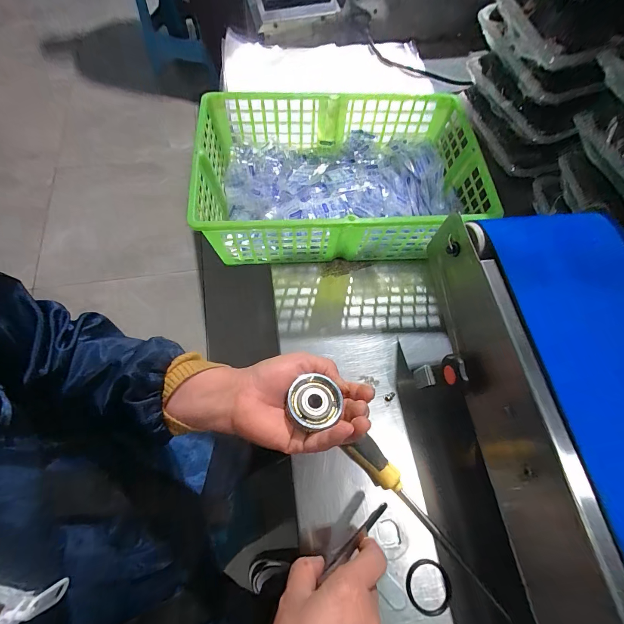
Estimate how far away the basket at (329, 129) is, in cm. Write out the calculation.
Edge pixels: (187, 189), (496, 189)
Actual size ≈ 41.0 cm
Apparent size = 496 - 187 = 309 px
Focal length ≈ 310 px
Depth = focal length * actual size / apparent size = 310 * 41.0 / 309 = 41.1 cm
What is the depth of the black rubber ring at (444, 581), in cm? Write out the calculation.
Edge pixels: (428, 558), (428, 616)
Actual size ≈ 5.4 cm
Apparent size = 616 - 558 = 58 px
Depth = focal length * actual size / apparent size = 310 * 5.4 / 58 = 28.9 cm
